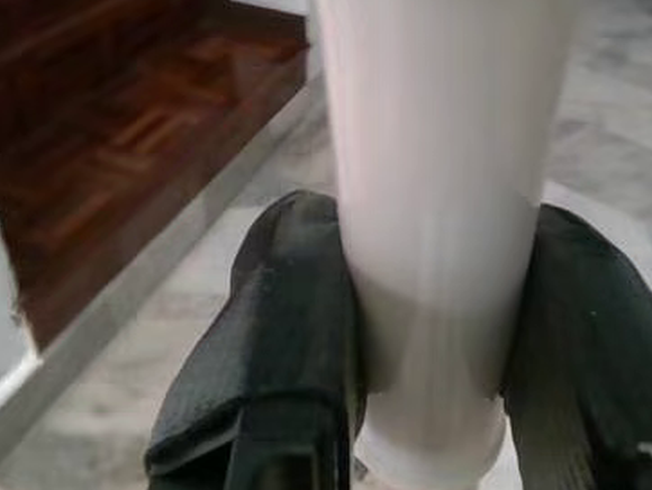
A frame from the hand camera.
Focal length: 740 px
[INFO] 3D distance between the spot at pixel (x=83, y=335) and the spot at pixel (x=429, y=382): 1027 mm
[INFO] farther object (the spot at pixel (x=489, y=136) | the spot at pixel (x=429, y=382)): the spot at pixel (x=429, y=382)
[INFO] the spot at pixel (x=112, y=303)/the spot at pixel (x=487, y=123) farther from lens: the spot at pixel (x=112, y=303)
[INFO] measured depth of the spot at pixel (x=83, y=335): 1048 mm
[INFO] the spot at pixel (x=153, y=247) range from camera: 1169 mm
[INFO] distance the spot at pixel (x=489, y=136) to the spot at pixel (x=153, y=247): 1141 mm
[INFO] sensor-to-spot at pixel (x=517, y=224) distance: 73 mm
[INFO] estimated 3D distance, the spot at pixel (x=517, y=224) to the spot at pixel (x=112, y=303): 1078 mm
